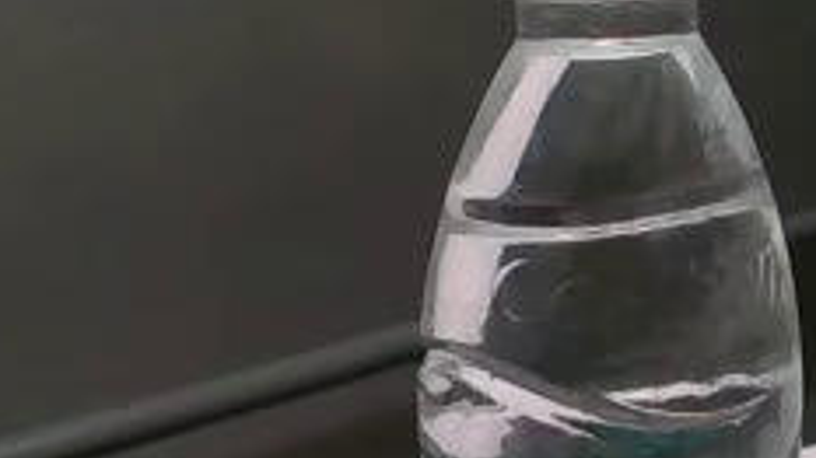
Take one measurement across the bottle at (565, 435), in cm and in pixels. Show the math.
Real span ~ 6.0 cm
Opposite edges: (422, 435), (796, 435)
Apparent span = 796 - 422 = 374 px
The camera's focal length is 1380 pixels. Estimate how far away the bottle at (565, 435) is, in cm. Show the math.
Depth = focal length * real span / apparent span = 1380 * 6.0 / 374 = 22.1 cm
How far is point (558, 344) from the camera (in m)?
0.21
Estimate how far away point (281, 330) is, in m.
1.00
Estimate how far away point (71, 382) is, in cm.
92.2
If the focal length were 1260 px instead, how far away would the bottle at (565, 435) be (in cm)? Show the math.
Depth = focal length * real span / apparent span = 1260 * 6.0 / 374 = 20.2 cm
